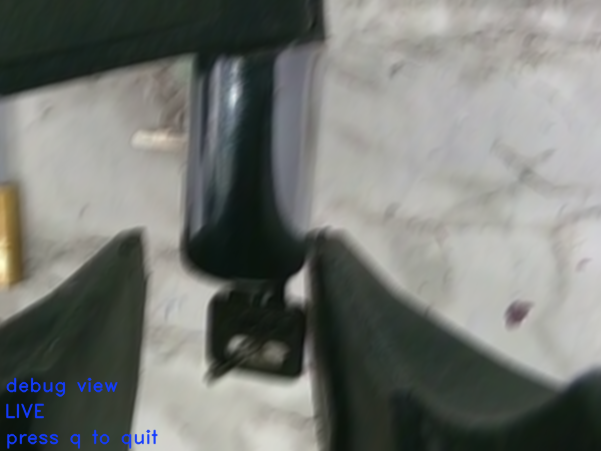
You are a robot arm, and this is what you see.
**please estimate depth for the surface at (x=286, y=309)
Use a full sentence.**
In camera coordinates, the surface at (x=286, y=309) has a depth of 12.9 centimeters.

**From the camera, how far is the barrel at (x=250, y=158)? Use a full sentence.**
The estimated depth of the barrel at (x=250, y=158) from the camera is 11.3 centimeters.

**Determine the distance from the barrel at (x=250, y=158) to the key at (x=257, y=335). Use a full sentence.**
The real-world distance between the barrel at (x=250, y=158) and the key at (x=257, y=335) is approximately 3.5 centimeters.

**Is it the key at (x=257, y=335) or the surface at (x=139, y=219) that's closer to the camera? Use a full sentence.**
In this photo, of the key at (x=257, y=335) and the surface at (x=139, y=219), the one closer to the camera is the key at (x=257, y=335).

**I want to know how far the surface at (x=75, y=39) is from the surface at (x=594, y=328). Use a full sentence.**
Between the surface at (x=75, y=39) and the surface at (x=594, y=328), the distance is 24.1 centimeters.

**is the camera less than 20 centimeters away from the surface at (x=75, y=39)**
yes

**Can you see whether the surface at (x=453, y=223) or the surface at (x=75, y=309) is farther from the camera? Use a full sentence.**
Measured from the camera, the farther of the surface at (x=453, y=223) and the surface at (x=75, y=309) is the surface at (x=453, y=223).

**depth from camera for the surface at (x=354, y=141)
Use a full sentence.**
The surface at (x=354, y=141) sits 29.1 centimeters from the camera.

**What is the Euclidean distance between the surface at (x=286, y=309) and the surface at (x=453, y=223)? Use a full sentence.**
From the surface at (x=286, y=309) to the surface at (x=453, y=223) it is 17.2 centimeters.

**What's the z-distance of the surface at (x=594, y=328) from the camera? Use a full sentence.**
The camera's distance to the surface at (x=594, y=328) comes out to 28.4 centimeters.

